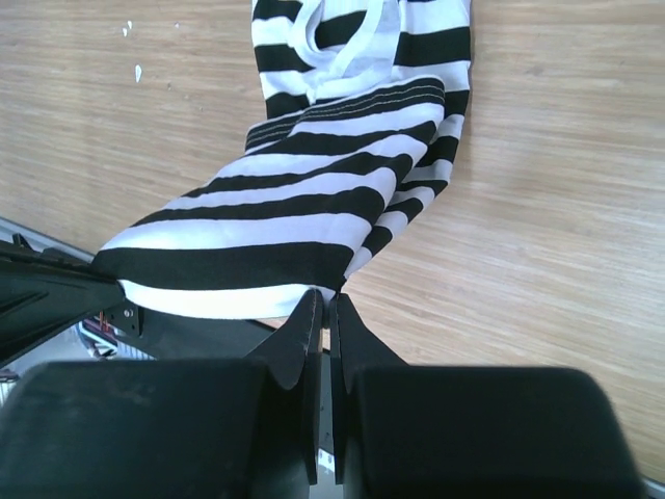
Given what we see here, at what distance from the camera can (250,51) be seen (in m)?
0.34

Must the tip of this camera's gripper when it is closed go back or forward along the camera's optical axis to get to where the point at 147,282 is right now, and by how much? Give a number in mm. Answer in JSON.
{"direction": "forward", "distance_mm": 51}

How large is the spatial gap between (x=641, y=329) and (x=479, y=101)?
177mm

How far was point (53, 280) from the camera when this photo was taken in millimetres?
205

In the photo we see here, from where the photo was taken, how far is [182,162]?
40.9 cm

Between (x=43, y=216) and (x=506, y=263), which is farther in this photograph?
(x=43, y=216)

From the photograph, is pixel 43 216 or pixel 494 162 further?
pixel 43 216

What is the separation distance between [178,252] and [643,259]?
26.6cm

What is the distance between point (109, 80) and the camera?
43.2 cm

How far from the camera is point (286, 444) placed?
0.192 ft

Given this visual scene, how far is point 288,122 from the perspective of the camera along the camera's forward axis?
0.30 m

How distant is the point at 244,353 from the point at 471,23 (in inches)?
13.96

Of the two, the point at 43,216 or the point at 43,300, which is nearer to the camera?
the point at 43,300

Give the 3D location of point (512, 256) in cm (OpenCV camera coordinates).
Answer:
(12.3, 0.5, 27.9)

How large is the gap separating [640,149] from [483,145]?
0.09 metres

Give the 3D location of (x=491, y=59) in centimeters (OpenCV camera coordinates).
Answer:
(10.0, -12.0, 25.6)

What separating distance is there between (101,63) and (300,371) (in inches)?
19.19

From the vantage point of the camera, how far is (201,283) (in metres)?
0.18

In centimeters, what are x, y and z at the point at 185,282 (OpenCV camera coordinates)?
(-6.7, 1.5, 18.2)

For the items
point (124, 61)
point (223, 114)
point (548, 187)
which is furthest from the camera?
point (124, 61)

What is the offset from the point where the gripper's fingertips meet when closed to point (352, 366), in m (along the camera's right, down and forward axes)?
(0.006, 0.004, -0.072)

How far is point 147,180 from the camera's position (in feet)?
1.45

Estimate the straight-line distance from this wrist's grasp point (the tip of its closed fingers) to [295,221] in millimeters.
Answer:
40

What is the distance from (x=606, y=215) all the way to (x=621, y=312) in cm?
6.3

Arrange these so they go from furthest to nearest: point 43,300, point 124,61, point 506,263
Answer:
point 124,61, point 506,263, point 43,300

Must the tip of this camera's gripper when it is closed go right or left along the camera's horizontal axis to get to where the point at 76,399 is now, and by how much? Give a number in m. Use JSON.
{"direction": "left", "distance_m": 0.018}

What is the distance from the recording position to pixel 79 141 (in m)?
0.48
